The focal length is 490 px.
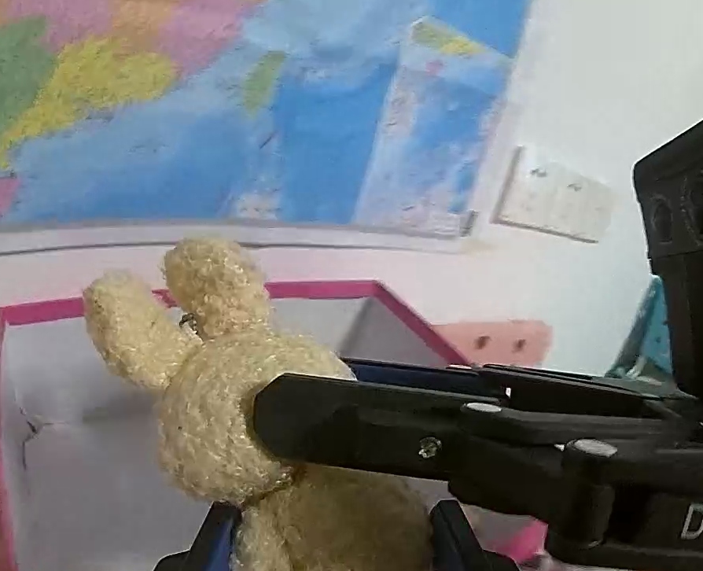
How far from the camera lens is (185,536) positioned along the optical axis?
0.830ft

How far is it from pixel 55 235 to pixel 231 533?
26.0cm

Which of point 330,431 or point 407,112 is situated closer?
point 330,431

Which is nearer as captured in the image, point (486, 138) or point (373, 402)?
point (373, 402)

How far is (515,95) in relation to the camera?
435mm

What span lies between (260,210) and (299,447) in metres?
0.283

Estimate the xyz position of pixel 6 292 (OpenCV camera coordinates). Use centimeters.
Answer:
(-23.0, -0.7, 26.7)

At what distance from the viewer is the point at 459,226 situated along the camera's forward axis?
0.478 meters

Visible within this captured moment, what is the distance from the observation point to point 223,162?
31.9cm

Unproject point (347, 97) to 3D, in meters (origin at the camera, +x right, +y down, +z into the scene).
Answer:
(-0.002, -0.143, 0.347)

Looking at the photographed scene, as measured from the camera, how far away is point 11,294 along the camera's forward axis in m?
0.269

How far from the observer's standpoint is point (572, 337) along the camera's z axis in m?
0.740

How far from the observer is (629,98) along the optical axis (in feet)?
1.772

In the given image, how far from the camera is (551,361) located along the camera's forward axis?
2.402 feet

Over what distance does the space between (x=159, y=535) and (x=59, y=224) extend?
0.207m

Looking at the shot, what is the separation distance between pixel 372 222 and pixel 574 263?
367mm

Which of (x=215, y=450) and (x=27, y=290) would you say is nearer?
(x=215, y=450)
